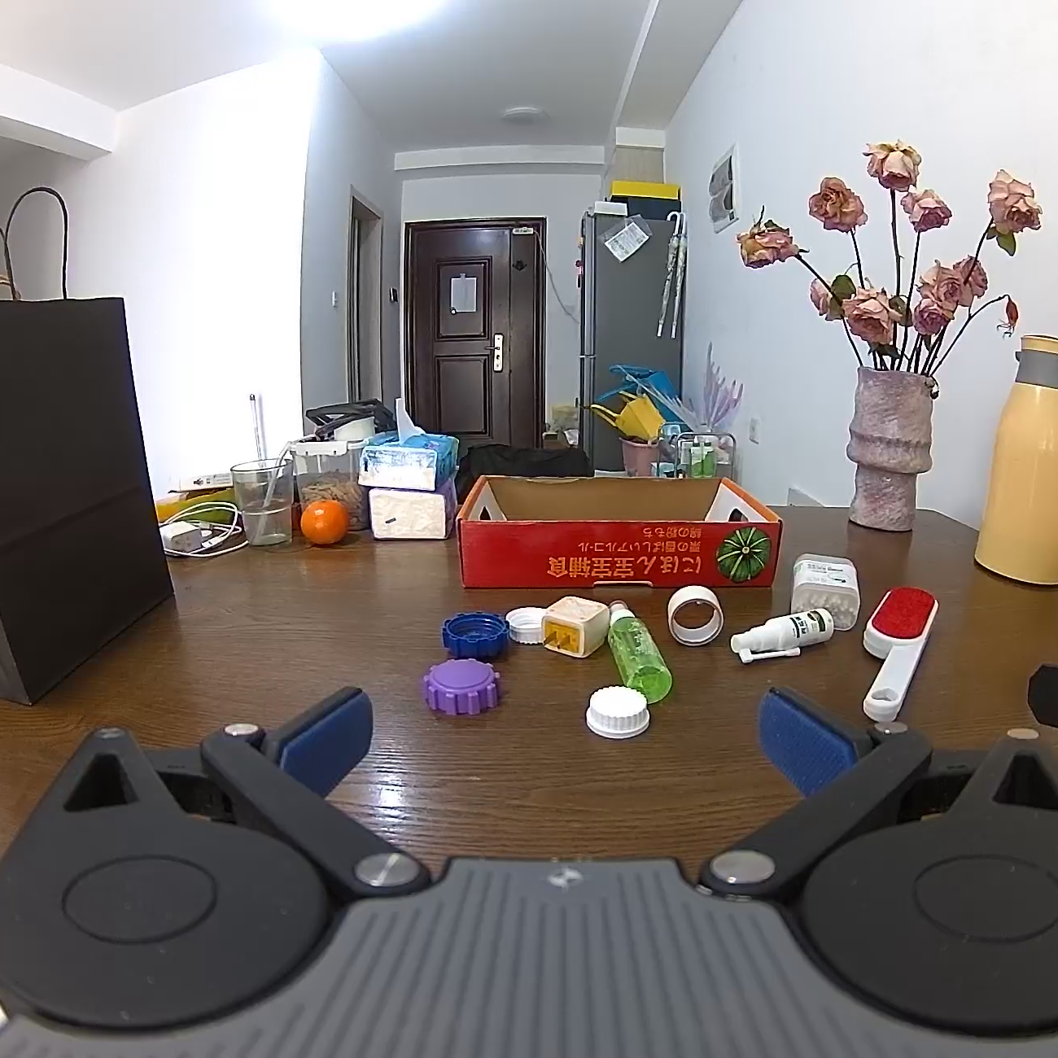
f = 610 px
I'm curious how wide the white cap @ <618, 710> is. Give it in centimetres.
4.1 cm
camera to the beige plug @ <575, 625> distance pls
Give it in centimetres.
46.0 cm
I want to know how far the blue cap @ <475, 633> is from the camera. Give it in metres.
0.489 m
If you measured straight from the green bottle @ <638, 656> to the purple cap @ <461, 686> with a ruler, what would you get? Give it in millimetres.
122 mm
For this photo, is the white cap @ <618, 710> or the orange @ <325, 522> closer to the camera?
the white cap
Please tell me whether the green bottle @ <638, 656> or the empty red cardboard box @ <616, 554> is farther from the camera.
the empty red cardboard box
